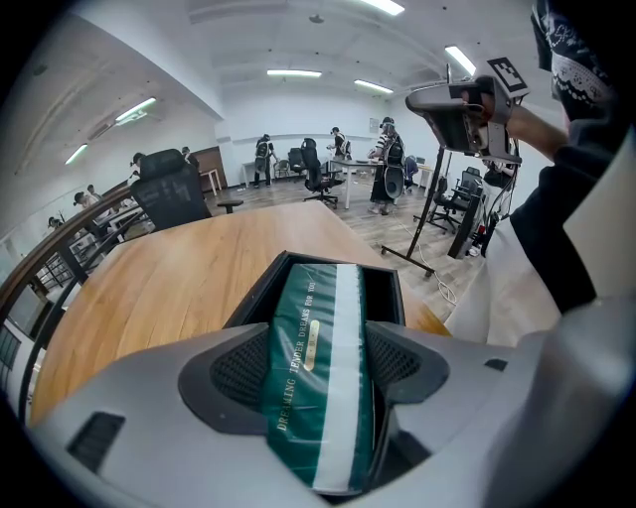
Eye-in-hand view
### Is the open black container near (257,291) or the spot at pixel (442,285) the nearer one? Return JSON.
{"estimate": "open black container near (257,291)"}

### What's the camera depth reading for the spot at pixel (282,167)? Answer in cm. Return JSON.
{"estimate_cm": 466.9}

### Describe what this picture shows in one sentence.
A gripper holds a green packet with a white stripe by a black open box on a wooden table, in a bright room with office chairs and several people in the background.

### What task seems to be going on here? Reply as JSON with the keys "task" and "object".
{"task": "moving a packet into or out of a black box", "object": "green packet with a white stripe"}

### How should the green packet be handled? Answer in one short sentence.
Grip it gently by its sides so the soft-looking wrapper isn't crushed.

